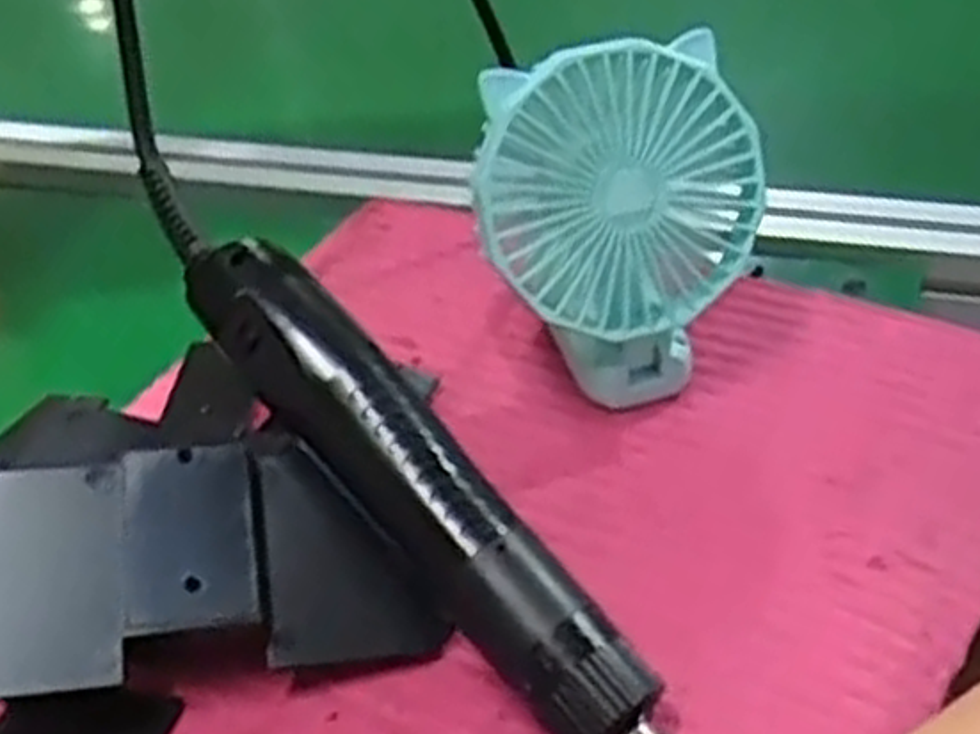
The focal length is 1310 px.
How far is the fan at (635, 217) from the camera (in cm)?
46.8
